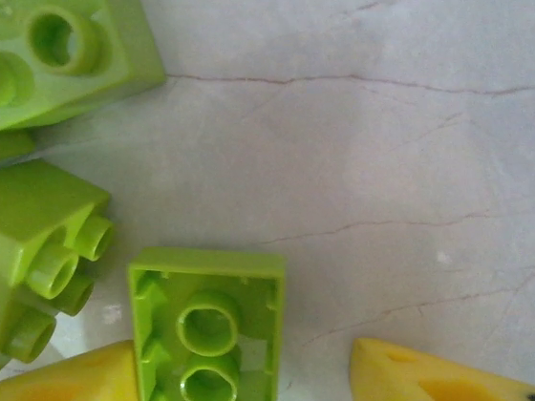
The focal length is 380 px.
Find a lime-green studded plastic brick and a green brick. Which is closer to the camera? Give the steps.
Lime-green studded plastic brick: pixel (208, 306), depth ≈ 7.8 cm
Green brick: pixel (33, 55), depth ≈ 5.5 cm
Depths: 5.5 < 7.8
Closer: green brick
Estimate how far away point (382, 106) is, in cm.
7.4
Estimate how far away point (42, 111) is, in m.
0.061
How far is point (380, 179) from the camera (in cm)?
7.8
